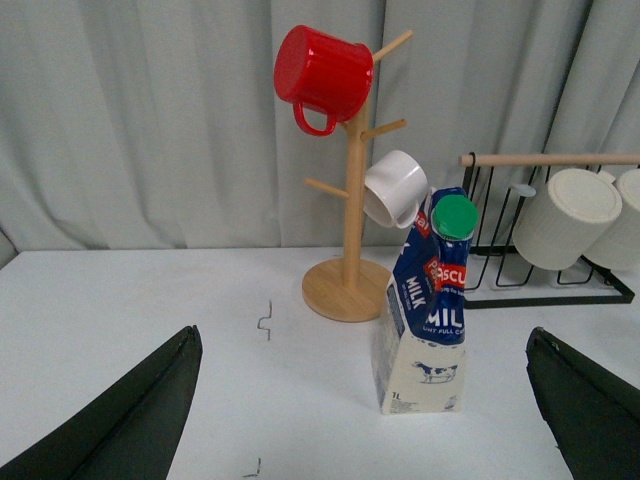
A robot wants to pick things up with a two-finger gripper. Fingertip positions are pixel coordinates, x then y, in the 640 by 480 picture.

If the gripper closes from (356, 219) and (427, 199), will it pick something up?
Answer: No

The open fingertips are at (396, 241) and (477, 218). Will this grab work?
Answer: Yes

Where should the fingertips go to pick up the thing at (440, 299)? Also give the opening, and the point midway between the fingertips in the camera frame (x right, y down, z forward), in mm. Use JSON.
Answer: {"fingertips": [[404, 208], [484, 257]], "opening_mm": 85, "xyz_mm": [91, -12, 301]}

